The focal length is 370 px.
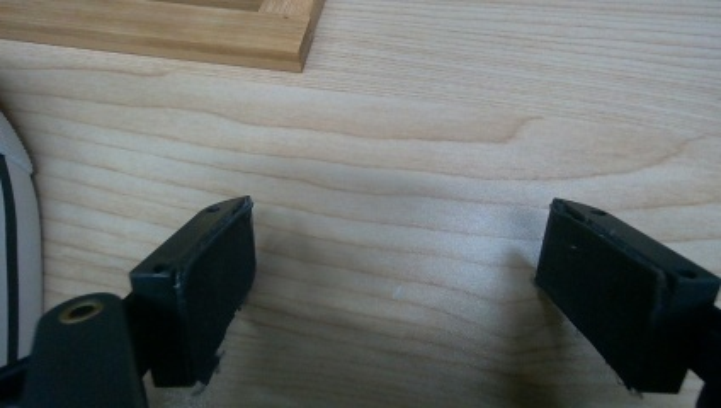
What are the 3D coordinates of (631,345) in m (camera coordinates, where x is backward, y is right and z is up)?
(-0.066, 0.049, -0.026)

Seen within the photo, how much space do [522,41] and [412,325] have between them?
0.12 m

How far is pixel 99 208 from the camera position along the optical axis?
11.7 centimetres

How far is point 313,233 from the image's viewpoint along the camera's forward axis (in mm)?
114

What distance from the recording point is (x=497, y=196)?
0.390ft

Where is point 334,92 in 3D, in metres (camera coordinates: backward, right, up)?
(-0.138, -0.010, 0.041)

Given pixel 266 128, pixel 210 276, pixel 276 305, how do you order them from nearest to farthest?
1. pixel 210 276
2. pixel 276 305
3. pixel 266 128

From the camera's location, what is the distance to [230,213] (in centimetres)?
8.1

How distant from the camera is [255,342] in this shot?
101 millimetres

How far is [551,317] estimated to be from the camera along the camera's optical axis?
10.2cm

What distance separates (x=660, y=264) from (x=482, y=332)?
0.164 feet

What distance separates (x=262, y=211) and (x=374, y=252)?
3.8cm

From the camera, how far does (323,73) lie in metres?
0.14

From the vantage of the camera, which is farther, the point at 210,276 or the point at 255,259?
the point at 255,259

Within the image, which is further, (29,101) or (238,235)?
(29,101)

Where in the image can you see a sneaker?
(16,247)

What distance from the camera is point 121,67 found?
0.14 metres

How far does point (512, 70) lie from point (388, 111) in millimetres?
53
